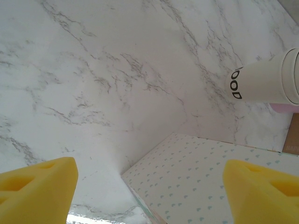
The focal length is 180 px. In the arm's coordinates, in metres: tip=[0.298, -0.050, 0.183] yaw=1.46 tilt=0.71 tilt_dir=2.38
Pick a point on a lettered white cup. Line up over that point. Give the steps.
Lettered white cup: pixel (262, 81)
Spot straight below the gripper: (93, 136)
Error right in the image ≈ 0.239 m
Error up in the image ≈ 0.085 m
Image right, in the arm's axes = (cos(yaw), sin(yaw)) = (cos(1.46), sin(1.46)) = (0.111, 0.994)
Image up, in the arm's axes = (-sin(yaw), cos(yaw)) = (-0.994, 0.111)
Move = error right × image right + error up × image up = 0.239 × (0.111, 0.994) + 0.085 × (-0.994, 0.111) = (-0.058, 0.247) m
New position = tip + move = (0.298, -0.050) + (-0.058, 0.247) = (0.240, 0.197) m
Length of the move = √((-0.058)² + 0.247²) = 0.254 m
Lined up before moving (within 0.02 m)? 0.254 ≥ 0.02, so no
